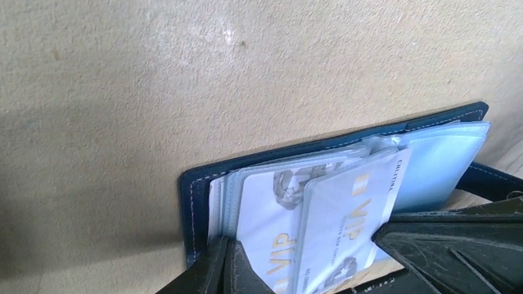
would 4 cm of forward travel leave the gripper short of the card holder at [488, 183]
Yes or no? yes
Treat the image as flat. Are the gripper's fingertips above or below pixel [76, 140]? below
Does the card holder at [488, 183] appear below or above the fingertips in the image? above
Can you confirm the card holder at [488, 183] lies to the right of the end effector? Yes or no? yes
